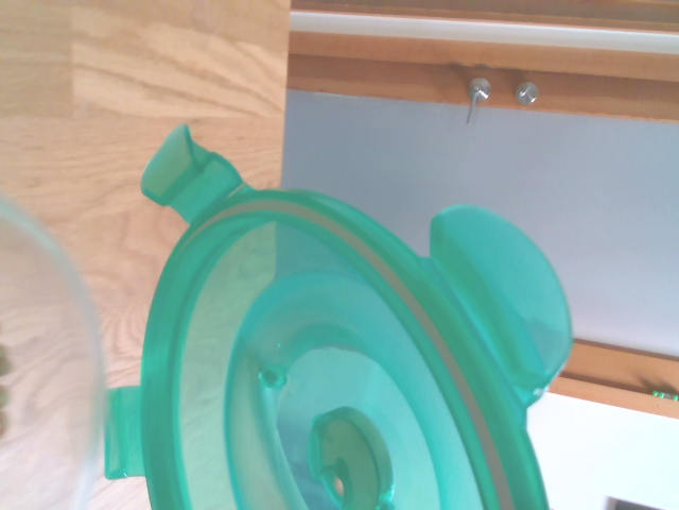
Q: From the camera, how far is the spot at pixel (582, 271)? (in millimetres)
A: 1692
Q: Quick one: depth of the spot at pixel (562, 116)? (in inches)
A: 65.9
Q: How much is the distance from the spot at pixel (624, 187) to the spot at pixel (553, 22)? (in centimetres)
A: 45.7
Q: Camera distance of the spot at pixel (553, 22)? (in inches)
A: 57.8
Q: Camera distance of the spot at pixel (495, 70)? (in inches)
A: 68.8
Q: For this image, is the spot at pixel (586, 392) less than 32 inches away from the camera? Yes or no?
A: no
